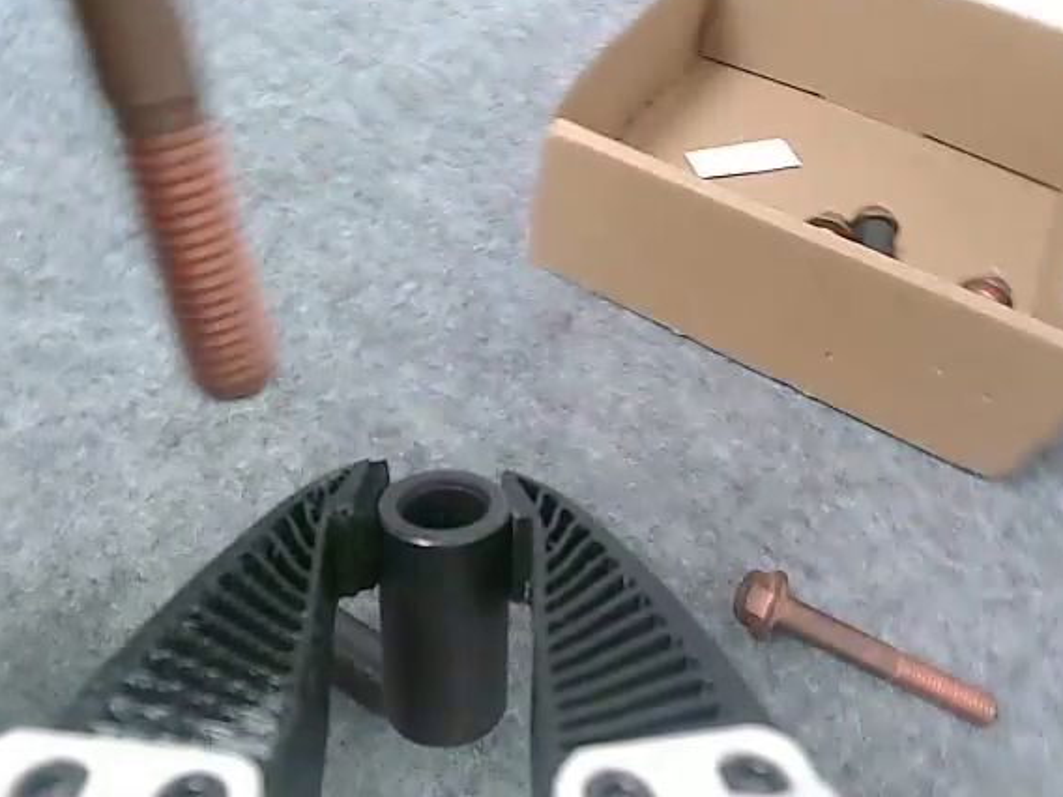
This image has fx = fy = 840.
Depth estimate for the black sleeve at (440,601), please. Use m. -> I'd say 0.120 meters.
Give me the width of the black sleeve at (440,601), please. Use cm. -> Something like 1.9 centimeters.
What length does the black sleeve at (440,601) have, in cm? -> That's around 4.3 centimeters.
